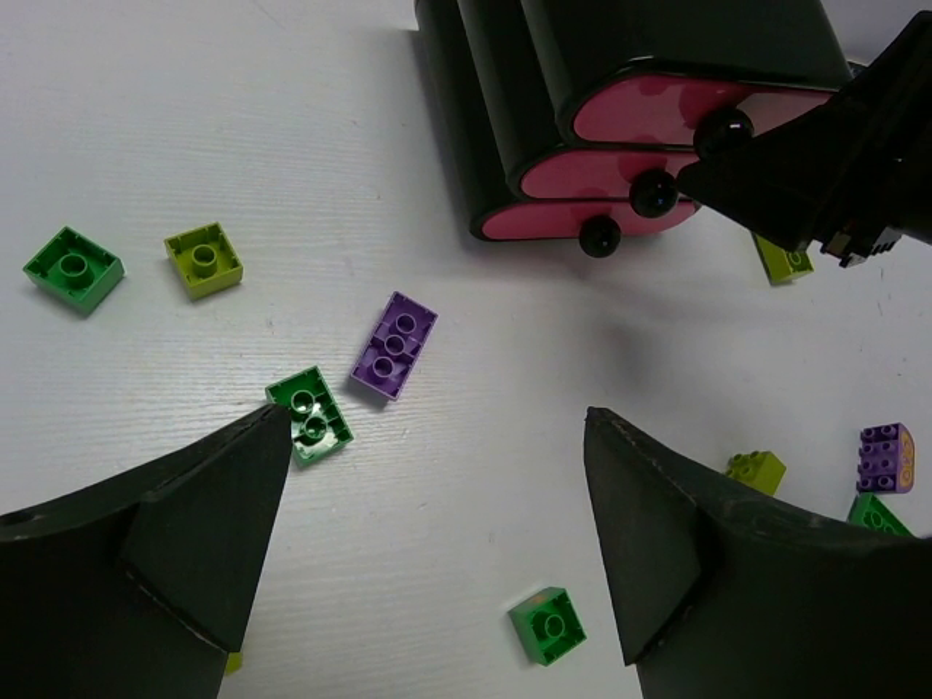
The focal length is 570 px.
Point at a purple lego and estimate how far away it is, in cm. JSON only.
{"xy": [389, 356], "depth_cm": 35.0}
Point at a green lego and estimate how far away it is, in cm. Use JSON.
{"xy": [73, 268], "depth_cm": 30.6}
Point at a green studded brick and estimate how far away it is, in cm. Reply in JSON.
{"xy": [759, 469], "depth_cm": 41.3}
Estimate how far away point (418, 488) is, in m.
0.35
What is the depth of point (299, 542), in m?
0.32
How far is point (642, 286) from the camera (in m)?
0.47
